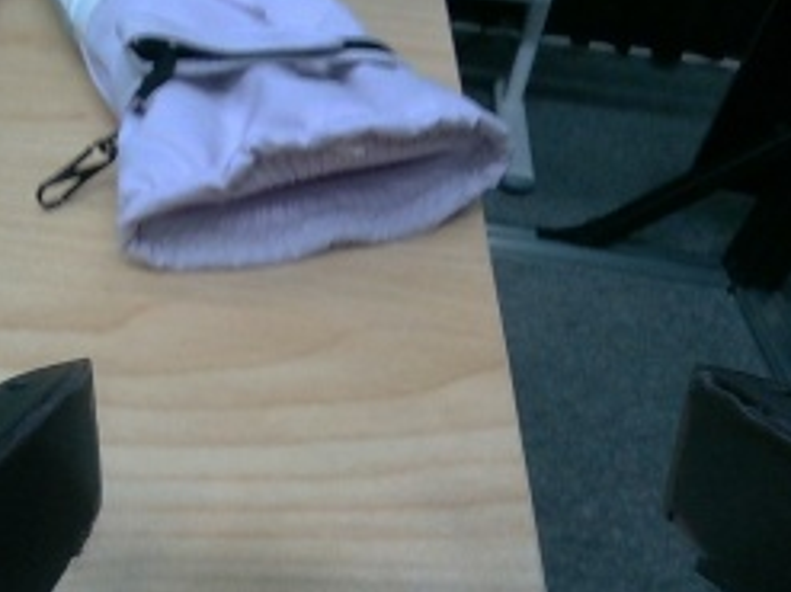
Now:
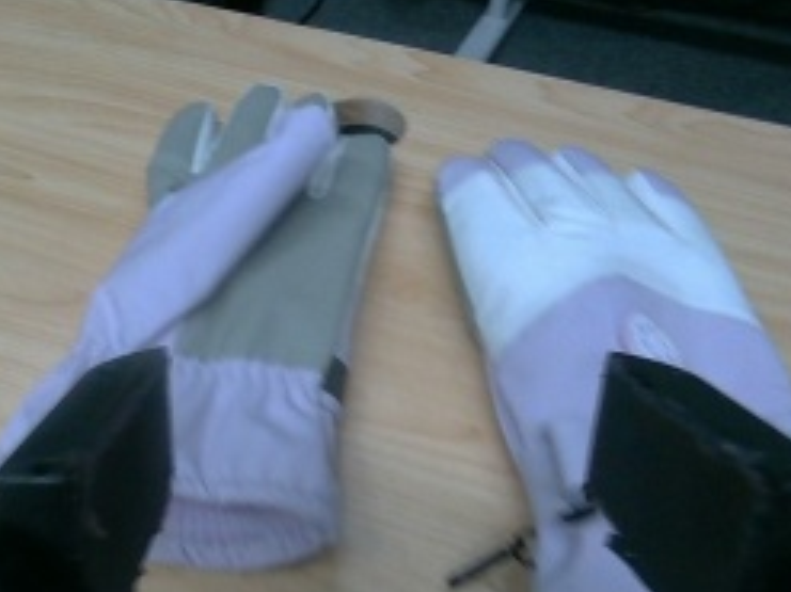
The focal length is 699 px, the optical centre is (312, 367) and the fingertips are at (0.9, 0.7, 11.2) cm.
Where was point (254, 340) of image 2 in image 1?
out of view
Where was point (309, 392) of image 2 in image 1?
out of view
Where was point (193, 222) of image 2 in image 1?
out of view
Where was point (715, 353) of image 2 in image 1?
[286, 2]
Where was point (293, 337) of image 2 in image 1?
out of view
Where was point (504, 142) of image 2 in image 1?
out of view
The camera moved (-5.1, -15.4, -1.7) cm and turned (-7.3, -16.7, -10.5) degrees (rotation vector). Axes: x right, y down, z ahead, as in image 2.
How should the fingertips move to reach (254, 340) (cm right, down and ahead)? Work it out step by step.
In image 1: out of view, so can't triangulate
Depth ≈ 25.5 cm
Right of the camera = (x - centre x) · depth / focal length = (254 - 312) · 25.5 / 699 = -2.1 cm
Down from the camera = (y - centre y) · depth / focal length = (340 - 367) · 25.5 / 699 = -1.0 cm
Offset = (right, down, depth) - fingertips = (-2.1, -1.0, 25.5) - (0.9, 0.7, 11.2) = (-3.0, -1.7, 14.3) cm
Between the fingers? no
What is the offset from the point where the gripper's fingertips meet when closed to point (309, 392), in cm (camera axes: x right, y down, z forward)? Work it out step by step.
In image 1: out of view, so can't triangulate
Depth ≈ 24.1 cm
Right of the camera = (x - centre x) · depth / focal length = (309 - 312) · 24.1 / 699 = -0.1 cm
Down from the camera = (y - centre y) · depth / focal length = (392 - 367) · 24.1 / 699 = 0.9 cm
Offset = (right, down, depth) - fingertips = (-0.1, 0.9, 24.1) - (0.9, 0.7, 11.2) = (-1.0, 0.2, 12.9) cm
Between the fingers? no
